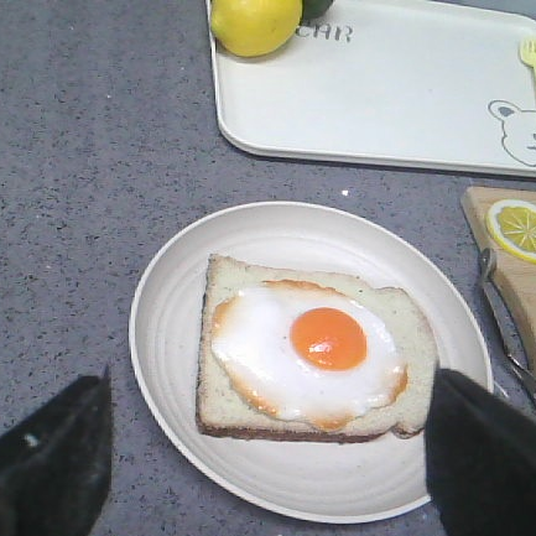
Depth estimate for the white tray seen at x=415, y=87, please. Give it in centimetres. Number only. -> 55.1
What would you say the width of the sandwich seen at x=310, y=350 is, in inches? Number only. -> 5.2
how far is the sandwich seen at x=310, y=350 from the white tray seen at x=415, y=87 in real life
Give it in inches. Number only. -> 13.1
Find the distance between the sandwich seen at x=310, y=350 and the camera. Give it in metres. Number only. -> 0.316
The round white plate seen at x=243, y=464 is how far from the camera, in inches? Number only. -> 11.6
